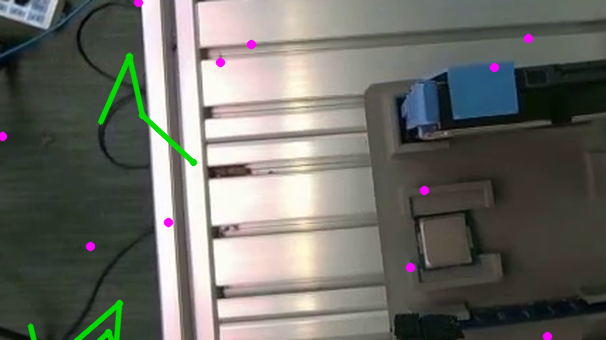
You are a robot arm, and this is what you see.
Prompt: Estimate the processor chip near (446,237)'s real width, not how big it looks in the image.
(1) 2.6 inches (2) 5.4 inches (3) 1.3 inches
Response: 3

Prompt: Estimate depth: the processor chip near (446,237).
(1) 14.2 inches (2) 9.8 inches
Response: 1

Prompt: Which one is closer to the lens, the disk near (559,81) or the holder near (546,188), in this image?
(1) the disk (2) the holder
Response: 1

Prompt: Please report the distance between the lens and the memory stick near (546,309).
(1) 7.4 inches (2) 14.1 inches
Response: 2

